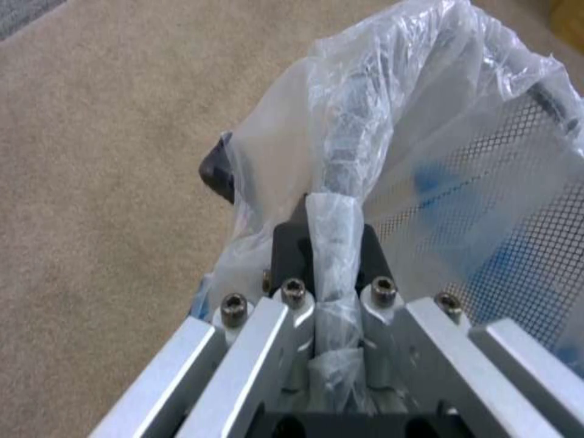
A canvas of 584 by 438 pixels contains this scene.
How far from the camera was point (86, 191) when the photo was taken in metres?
0.420

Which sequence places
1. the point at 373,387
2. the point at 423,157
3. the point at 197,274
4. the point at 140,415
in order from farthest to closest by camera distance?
the point at 197,274, the point at 423,157, the point at 373,387, the point at 140,415

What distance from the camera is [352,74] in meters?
0.120

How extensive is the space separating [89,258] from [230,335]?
385mm

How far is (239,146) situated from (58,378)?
1.038 feet

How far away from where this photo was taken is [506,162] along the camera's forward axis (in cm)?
18.9

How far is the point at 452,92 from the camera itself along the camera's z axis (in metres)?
0.158

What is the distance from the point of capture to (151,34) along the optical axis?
0.569m

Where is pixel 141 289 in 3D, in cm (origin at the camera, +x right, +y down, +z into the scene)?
(-19.8, 6.7, 39.3)

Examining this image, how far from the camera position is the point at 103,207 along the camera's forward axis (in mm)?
418

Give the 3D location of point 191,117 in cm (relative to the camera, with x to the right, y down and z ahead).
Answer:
(-17.6, -13.8, 52.4)

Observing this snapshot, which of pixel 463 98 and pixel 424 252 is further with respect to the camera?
pixel 424 252

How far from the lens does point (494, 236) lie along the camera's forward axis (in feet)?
0.703

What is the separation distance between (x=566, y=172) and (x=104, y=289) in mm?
458

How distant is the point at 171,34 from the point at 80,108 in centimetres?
20.9

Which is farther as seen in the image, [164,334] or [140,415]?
[164,334]

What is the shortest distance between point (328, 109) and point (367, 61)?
0.022 m

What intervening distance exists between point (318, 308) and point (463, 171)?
157mm

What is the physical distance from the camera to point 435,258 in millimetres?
242

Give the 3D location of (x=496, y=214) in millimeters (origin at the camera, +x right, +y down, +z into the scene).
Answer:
(144, -4, 208)

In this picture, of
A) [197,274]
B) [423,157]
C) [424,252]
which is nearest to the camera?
[423,157]

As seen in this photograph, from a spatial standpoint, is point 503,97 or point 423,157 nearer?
point 503,97

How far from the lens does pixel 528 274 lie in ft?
0.674
